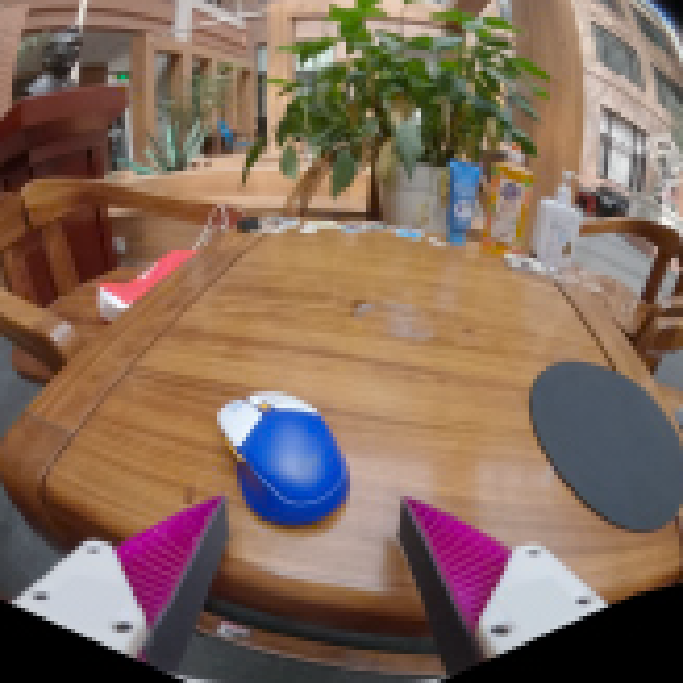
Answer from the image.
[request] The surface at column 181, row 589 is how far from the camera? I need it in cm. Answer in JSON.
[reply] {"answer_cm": 8.0}
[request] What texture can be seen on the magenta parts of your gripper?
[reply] They are covered in fine parallel ridges.
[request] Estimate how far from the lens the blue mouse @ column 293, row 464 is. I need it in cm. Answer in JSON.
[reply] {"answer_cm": 19.3}
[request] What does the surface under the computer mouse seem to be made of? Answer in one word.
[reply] Wood
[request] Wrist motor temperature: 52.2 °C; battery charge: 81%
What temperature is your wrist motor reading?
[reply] My wrist motor is reading 52.2 °C.
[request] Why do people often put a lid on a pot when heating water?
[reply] To make it boil faster
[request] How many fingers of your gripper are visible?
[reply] Two of my gripper's fingers are visible.
